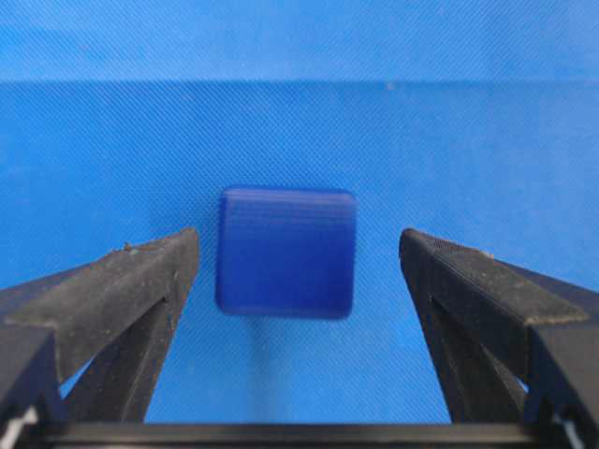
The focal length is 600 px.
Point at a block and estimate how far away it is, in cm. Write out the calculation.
Pixel: (285, 240)
Edge pixels: (218, 248), (354, 255)
Size in the image = √((354 − 218)² + (255 − 248)²) = 136 px
Actual size ≈ 4.0 cm
Depth = focal length × actual size ÷ size in the image = 600 × 4.0 ÷ 136 = 17.6 cm
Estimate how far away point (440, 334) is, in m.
0.136
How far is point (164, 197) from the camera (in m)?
0.217
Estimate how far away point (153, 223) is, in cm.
21.7
